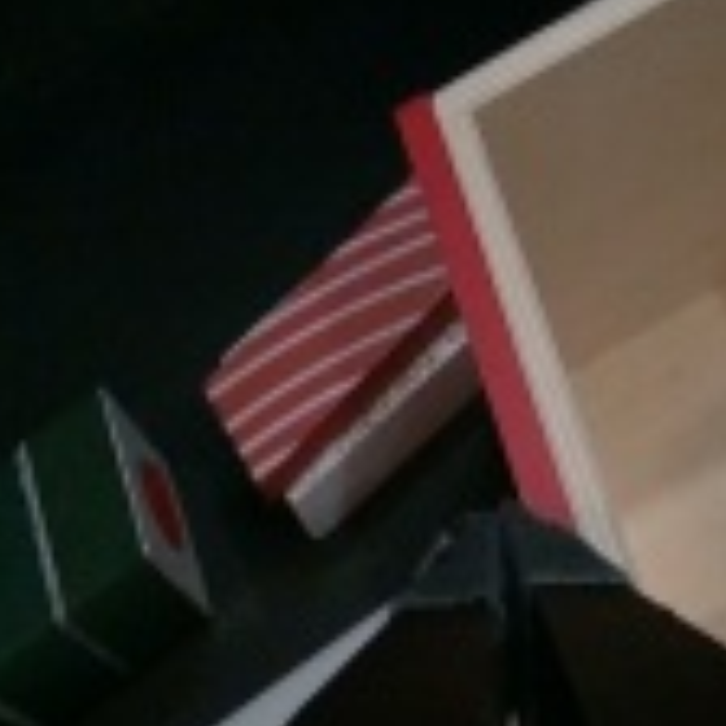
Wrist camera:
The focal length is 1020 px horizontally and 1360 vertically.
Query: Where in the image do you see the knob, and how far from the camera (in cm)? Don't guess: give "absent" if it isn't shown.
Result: absent
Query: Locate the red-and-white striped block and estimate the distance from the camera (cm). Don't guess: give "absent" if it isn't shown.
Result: x=340, y=340, 23.5 centimeters
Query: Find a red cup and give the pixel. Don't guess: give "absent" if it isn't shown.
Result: absent
